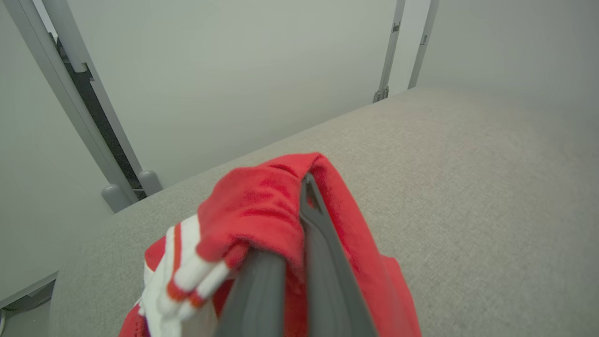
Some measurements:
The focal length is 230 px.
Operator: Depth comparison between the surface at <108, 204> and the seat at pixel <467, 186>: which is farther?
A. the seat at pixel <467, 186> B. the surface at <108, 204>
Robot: B
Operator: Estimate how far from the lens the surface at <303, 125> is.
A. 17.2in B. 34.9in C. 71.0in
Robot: B
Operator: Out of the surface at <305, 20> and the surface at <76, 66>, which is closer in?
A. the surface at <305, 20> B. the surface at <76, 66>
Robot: B
